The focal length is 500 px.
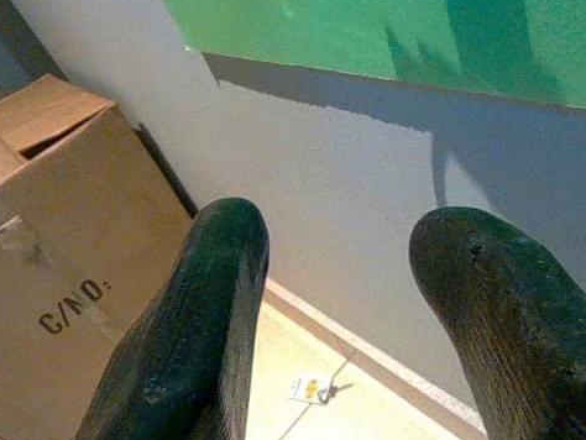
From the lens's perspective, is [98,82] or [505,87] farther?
[98,82]

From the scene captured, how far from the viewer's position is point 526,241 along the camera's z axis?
7.6 centimetres

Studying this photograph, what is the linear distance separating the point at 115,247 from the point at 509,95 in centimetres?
80.0

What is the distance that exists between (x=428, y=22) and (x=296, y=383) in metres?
0.757

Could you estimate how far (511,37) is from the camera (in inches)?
9.01

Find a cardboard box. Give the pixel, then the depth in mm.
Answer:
(26, 262), 833 mm

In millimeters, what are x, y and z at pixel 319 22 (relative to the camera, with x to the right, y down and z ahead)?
(17, -132, 325)

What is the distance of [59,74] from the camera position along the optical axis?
1064 millimetres

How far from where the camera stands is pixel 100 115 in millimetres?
823

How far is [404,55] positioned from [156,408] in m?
0.273

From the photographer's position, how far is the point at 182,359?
0.197 ft

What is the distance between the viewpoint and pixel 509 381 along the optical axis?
69 millimetres

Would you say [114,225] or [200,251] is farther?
[114,225]

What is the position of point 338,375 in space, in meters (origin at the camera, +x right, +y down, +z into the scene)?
(0.078, 0.273, 0.882)

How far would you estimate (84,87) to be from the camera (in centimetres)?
99.1

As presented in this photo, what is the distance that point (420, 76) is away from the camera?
11.43 inches

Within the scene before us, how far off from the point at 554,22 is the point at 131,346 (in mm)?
224

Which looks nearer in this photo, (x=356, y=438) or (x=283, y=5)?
(x=283, y=5)
